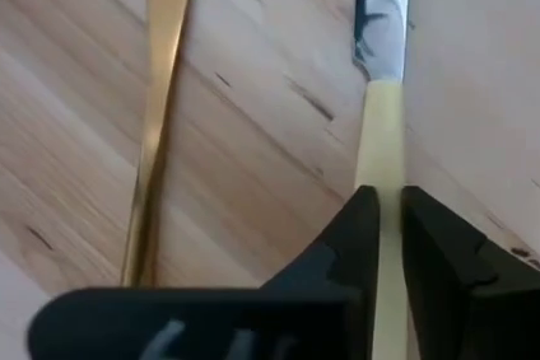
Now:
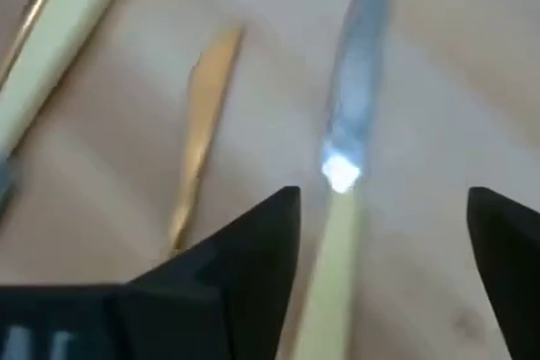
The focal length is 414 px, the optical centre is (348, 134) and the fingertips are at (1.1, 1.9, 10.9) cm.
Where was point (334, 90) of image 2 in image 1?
out of view
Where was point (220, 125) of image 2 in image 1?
[195, 7]
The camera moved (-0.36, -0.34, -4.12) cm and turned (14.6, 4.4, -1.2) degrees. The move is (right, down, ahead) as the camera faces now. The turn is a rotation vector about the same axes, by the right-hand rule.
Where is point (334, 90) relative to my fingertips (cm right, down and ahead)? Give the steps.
Same point in image 1: out of view, so can't triangulate
Depth by eye ≈ 17.4 cm
Right of the camera = (x - centre x) × depth / focal length = (334 - 348) × 17.4 / 414 = -0.6 cm
Down from the camera = (y - centre y) × depth / focal length = (90 - 134) × 17.4 / 414 = -1.8 cm
From the fingertips = (right, down, depth) - fingertips = (-0.6, -1.8, 17.4) - (1.1, 1.9, 10.9) = (-1.7, -3.7, 6.5) cm
Between the fingers? no
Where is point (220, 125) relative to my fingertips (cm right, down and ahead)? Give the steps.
Same point in image 1: (195, 7)
Lens distortion: small
Corrected for the turn = (195, 7) rotated by (-14.6, -4.4, 1.2) degrees = (167, 111)
Shift in x = 167 - 220 = -53 px
Pixels from centre = 167 - 348 = -181 px
Depth = (focal length × move right - pixels from centre × move ahead) / shift = (414 × (-0.36) - (-181) × (-4.12)) / (-53) = (-149.04 - 745.72) / (-53) = -894.76 / (-53) = 16.9 cm
Right of the camera = (x - centre x) × depth / focal length = (220 - 348) × 16.9 / 414 = -5.2 cm
Down from the camera = (y - centre y) × depth / focal length = (125 - 134) × 16.9 / 414 = -0.4 cm
From the fingertips = (right, down, depth) - fingertips = (-5.2, -0.4, 16.9) - (1.1, 1.9, 10.9) = (-6.3, -2.3, 6.0) cm
Between the fingers? no
